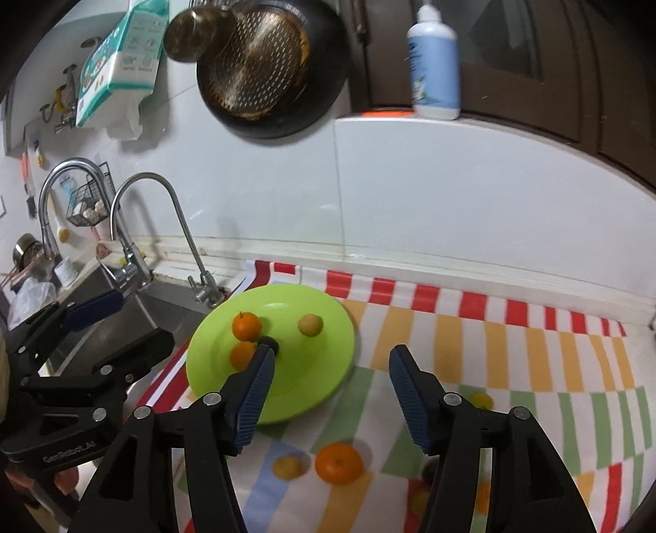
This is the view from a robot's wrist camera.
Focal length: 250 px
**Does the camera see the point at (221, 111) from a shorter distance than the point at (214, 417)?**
No

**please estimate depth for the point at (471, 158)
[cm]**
24.0

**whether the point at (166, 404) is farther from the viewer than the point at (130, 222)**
No

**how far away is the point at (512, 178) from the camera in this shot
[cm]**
23.1

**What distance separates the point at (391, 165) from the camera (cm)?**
28.1

